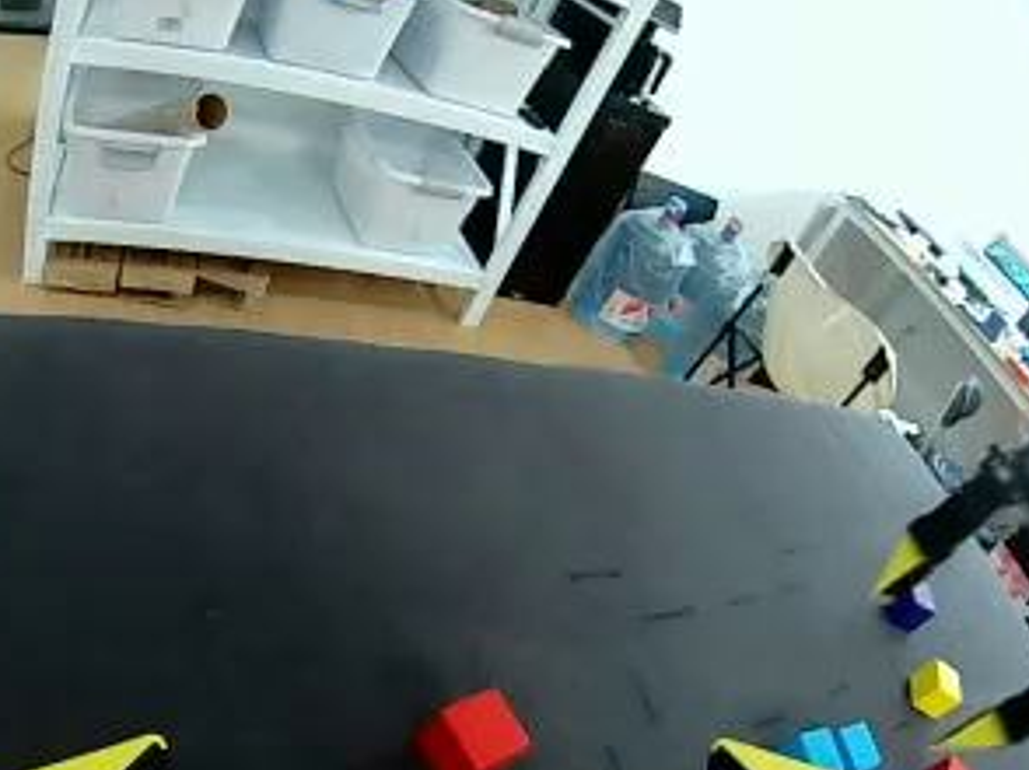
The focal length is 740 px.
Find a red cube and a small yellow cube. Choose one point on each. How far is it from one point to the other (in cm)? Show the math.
Red cube: at (477, 736), depth ≈ 28.1 cm
Small yellow cube: at (936, 691), depth ≈ 44.2 cm
Difference in the image plane ≈ 36.0 cm
Depth difference = 44.2 − 28.1 = 16.1 cm
Straight-line distance = √(difference in the image plane² + depth difference²) = √(36.0² + 16.1²) = 39.4 cm
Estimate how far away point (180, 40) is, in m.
1.114
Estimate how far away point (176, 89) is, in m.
1.289
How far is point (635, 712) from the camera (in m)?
0.359
